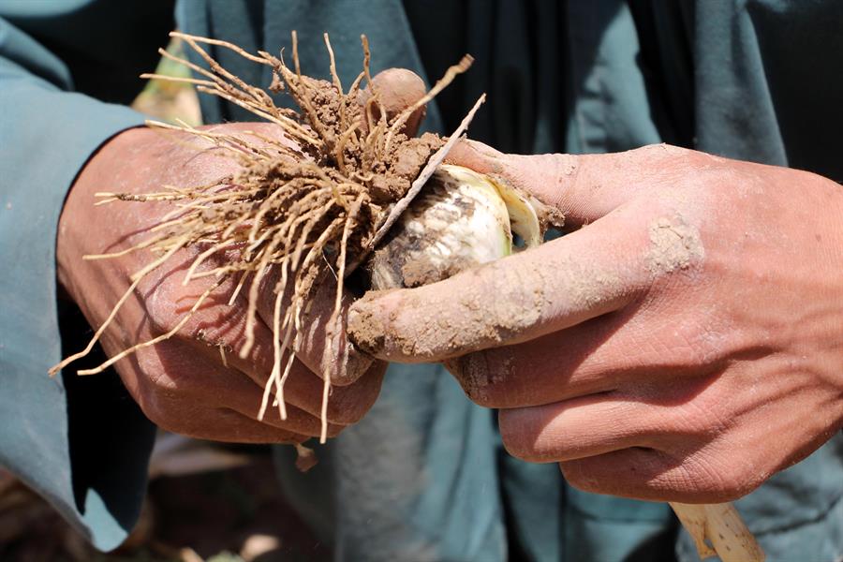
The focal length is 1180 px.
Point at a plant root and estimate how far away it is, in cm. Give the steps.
Position in the image: (282, 197)
Edges: (91, 373), (368, 51)
Span in the image = sqrt((368 - 91)**2 + (373 - 51)**2) = 425 px
Physical span ~ 10.5 cm
Depth = focal length * physical span / span in the image = 1180 * 10.5 / 425 = 29.2 cm
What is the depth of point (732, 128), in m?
0.358
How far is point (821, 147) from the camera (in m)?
0.365
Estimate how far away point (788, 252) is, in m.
0.288
